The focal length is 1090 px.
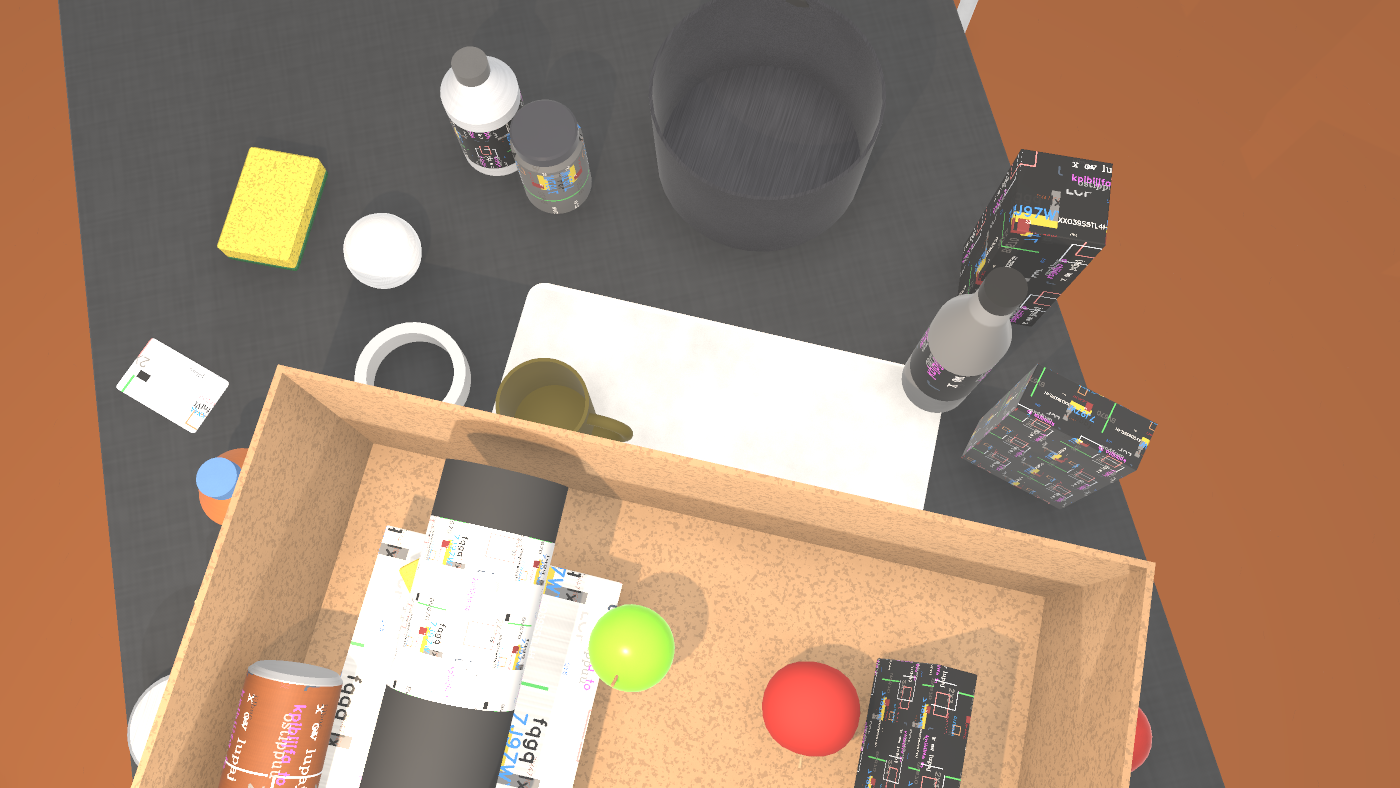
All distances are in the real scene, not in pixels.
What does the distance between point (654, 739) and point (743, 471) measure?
0.288m

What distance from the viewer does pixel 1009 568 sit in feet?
2.715

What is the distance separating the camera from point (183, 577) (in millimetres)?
925

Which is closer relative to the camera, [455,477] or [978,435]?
[455,477]

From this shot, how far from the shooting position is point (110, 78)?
1.051 metres

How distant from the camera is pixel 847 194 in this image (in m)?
0.963

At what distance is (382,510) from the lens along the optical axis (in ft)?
3.077

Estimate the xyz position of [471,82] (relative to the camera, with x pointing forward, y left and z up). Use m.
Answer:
(0.903, 0.189, 0.257)

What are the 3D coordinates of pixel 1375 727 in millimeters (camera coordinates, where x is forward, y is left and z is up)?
(1677, -1036, -512)

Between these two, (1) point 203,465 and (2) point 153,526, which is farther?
(2) point 153,526

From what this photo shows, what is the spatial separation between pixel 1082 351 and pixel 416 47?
4.036 ft

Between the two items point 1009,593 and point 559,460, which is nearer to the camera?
point 559,460

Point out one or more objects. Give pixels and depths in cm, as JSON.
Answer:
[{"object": "sponge", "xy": [273, 209], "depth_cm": 98.5}, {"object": "mug", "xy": [555, 400], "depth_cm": 96.3}]

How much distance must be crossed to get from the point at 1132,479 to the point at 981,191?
0.935 m

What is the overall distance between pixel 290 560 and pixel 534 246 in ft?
1.160

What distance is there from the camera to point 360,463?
3.061 feet

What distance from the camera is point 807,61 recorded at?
1.026 m

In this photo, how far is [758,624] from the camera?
91.3 cm
